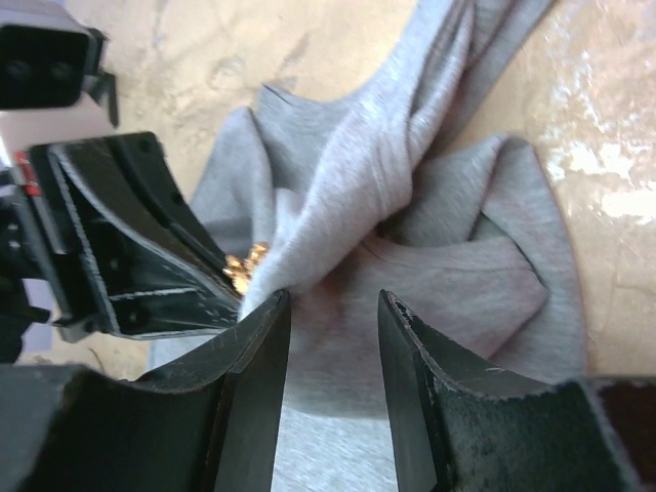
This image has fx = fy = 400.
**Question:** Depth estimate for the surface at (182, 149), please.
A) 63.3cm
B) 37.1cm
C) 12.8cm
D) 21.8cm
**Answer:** B)

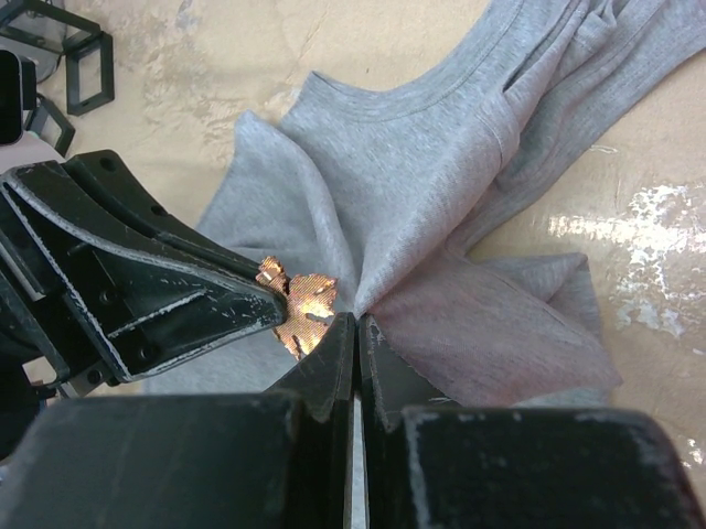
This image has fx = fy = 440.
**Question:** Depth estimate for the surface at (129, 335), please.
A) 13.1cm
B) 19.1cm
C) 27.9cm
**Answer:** B)

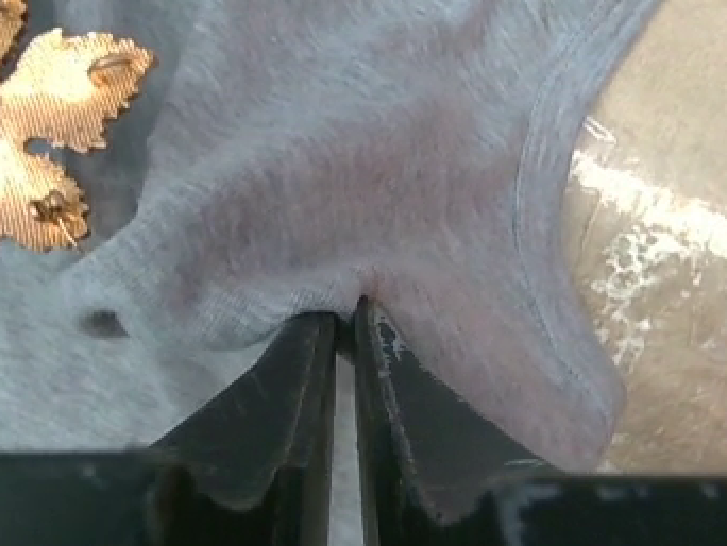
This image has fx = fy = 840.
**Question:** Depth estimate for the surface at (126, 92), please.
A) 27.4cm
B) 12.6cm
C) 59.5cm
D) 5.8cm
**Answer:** B)

